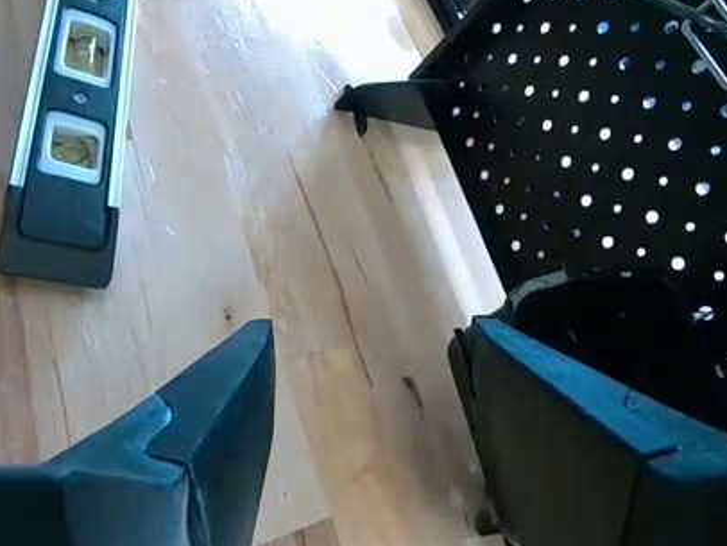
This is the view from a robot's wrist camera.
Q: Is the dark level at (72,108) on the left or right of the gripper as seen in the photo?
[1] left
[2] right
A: 1
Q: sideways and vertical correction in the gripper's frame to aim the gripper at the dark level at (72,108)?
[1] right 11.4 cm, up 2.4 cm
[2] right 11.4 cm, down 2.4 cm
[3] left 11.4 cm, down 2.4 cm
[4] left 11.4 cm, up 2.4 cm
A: 4
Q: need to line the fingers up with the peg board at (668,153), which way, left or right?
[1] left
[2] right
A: 2
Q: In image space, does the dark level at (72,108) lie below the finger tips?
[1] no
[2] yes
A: 1
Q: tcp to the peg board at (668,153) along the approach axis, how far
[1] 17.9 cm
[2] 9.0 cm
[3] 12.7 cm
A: 1
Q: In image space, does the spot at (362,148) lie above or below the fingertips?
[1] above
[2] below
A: 1
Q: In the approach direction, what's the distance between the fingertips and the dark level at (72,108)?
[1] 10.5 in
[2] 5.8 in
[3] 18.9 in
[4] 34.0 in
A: 2
